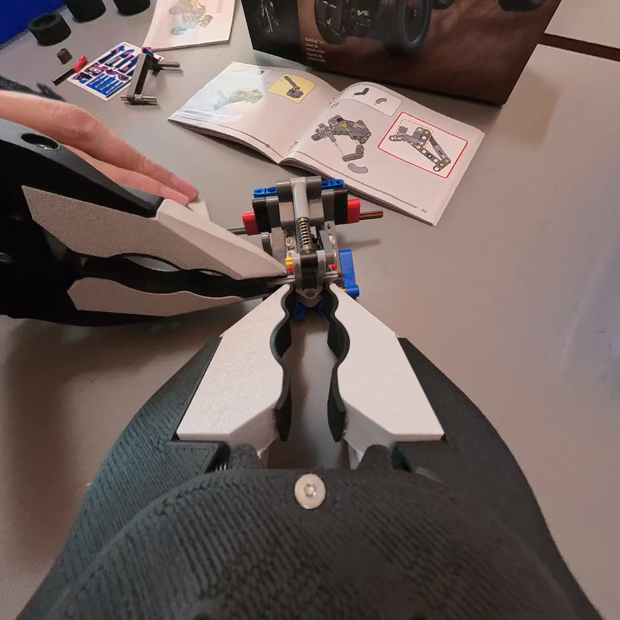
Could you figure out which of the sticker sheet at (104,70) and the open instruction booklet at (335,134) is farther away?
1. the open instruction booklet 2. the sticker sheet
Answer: 2
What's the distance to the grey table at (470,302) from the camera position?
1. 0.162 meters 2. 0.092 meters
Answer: 1
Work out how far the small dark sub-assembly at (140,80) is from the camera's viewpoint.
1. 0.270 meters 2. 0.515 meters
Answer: 1
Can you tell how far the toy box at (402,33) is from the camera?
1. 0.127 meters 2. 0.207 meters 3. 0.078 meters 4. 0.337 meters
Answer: 2
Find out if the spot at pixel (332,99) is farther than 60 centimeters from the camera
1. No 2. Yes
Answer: 1
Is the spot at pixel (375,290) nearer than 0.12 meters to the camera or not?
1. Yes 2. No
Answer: 2
